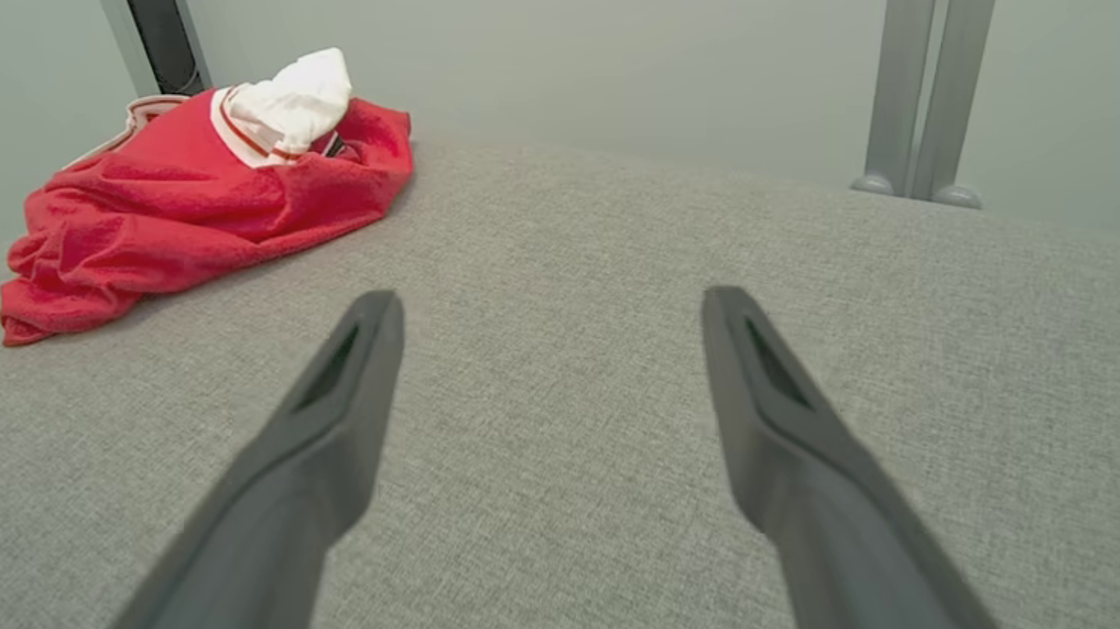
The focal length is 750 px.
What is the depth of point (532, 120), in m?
0.870
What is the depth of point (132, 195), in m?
0.370
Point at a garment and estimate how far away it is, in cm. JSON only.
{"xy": [196, 198], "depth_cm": 37.7}
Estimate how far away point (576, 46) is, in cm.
79.4
